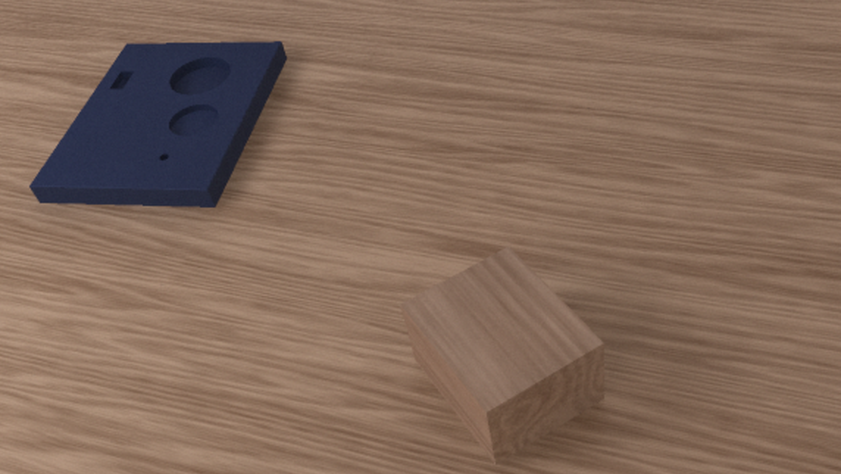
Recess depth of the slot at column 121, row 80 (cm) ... 0.4 centimetres
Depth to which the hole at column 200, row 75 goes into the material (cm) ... 0.6 centimetres
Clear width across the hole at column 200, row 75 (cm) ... 3.5 centimetres
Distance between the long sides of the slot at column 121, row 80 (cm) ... 0.8 centimetres
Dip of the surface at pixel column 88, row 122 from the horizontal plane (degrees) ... 0°
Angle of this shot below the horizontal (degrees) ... 44°
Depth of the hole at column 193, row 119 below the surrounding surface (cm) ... 0.4 centimetres
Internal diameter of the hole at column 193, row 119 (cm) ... 2.7 centimetres
